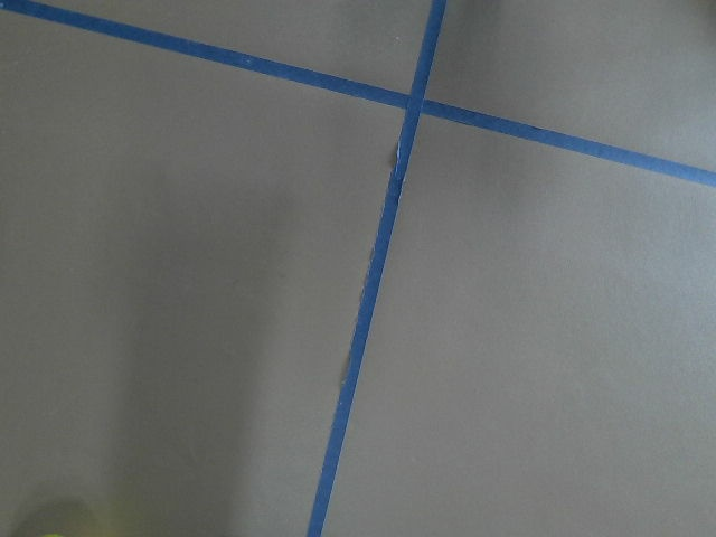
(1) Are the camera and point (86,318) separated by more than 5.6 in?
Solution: Yes.
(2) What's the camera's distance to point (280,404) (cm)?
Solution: Estimated at 35.9 cm.
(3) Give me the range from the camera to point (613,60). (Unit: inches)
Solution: Depth: 14.6 in.
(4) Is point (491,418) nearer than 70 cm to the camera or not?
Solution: Yes.
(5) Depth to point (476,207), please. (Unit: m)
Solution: About 0.366 m from the camera.
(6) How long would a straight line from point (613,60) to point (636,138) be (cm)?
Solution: ~5.8 cm
